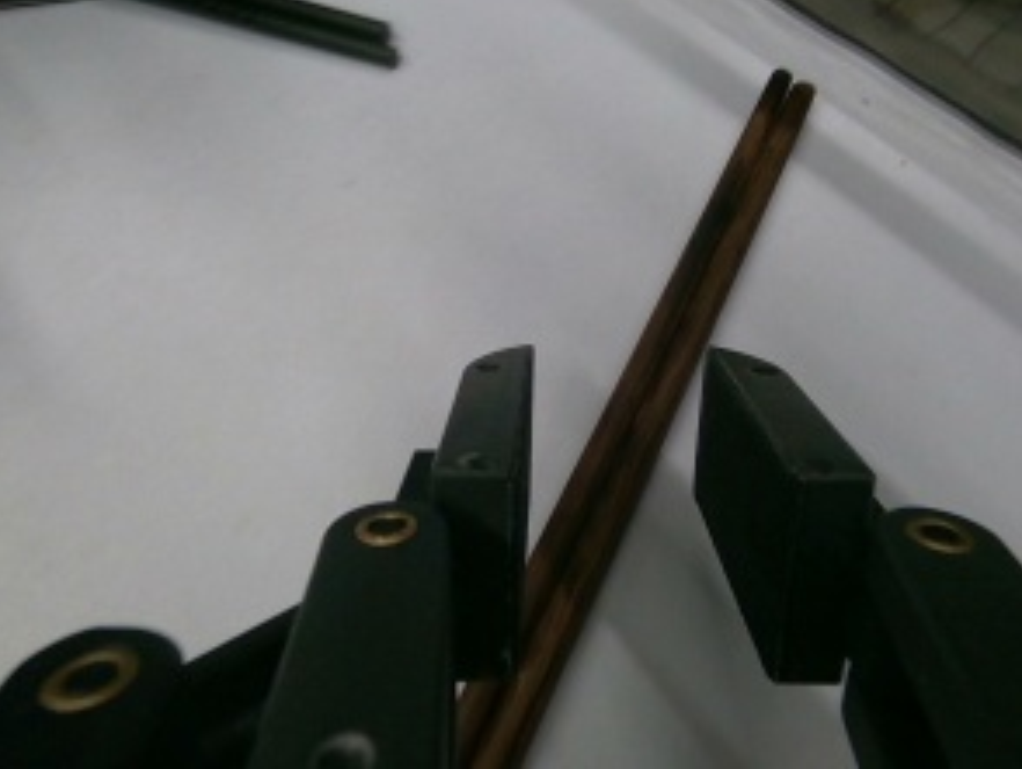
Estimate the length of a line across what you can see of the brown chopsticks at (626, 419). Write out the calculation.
Physical size ~ 1.0 cm
Opposite edges: (605, 410), (665, 436)
Apparent size = sqrt((665 - 605)**2 + (436 - 410)**2) = 65 px
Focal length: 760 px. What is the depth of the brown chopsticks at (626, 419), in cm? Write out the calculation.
Distance from the camera = focal length * physical size / apparent size = 760 * 1.0 / 65 = 11.7 cm
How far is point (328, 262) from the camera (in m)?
0.147
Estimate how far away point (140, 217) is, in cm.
15.7
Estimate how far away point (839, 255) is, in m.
0.136
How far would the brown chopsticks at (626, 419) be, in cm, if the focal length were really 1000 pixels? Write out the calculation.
Distance from the camera = focal length * physical size / apparent size = 1000 * 1.0 / 65 = 15.4 cm
